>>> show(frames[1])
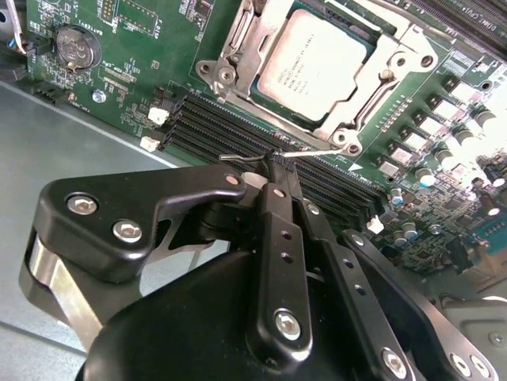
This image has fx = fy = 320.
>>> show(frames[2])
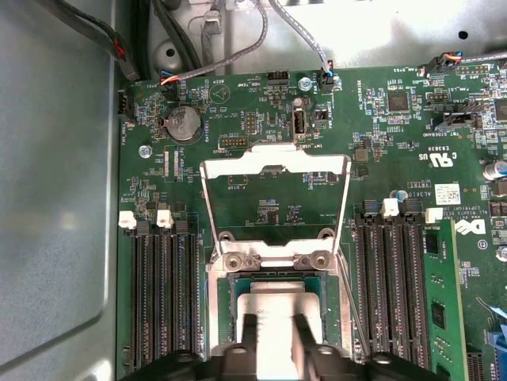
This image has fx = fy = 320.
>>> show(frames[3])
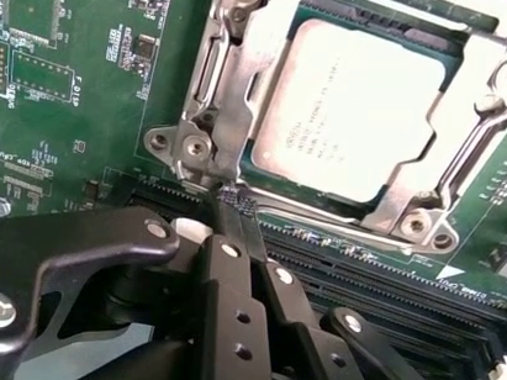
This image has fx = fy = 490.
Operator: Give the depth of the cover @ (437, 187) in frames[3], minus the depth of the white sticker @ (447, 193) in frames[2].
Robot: -30 millimeters
